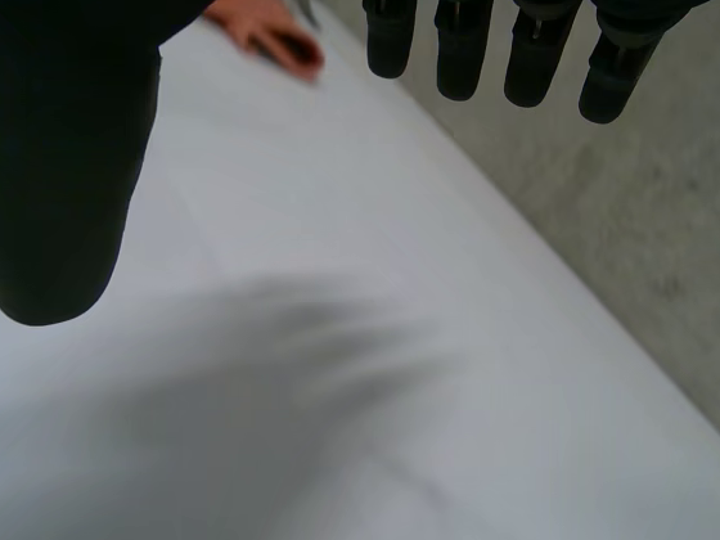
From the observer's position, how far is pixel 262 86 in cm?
42.6

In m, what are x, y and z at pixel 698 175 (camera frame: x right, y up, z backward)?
(0.389, 0.108, -0.572)

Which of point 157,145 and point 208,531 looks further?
point 157,145

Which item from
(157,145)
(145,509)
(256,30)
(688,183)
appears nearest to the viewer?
(145,509)

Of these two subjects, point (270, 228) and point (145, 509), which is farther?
point (270, 228)

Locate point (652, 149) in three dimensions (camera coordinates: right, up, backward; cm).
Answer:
(35.1, 14.4, -60.1)

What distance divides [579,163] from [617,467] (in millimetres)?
431

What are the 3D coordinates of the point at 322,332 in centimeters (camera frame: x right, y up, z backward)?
(-1.8, -3.1, -24.9)

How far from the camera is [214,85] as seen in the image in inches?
14.59

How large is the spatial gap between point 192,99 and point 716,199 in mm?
562

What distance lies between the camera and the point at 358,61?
0.75m

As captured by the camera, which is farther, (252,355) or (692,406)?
(692,406)

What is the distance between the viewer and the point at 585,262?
652mm

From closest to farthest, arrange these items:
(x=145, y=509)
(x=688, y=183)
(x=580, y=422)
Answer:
(x=145, y=509) → (x=580, y=422) → (x=688, y=183)

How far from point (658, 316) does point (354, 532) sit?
0.56 m

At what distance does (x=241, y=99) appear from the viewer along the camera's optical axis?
38.2cm

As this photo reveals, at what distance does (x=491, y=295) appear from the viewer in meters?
0.41

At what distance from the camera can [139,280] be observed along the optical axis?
0.20 metres

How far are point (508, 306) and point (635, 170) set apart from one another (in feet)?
1.07

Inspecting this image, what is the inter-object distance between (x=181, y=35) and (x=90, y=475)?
0.35m

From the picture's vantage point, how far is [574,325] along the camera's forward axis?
496mm

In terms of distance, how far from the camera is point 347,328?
0.26m

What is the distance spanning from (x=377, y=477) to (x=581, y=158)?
1.890 ft
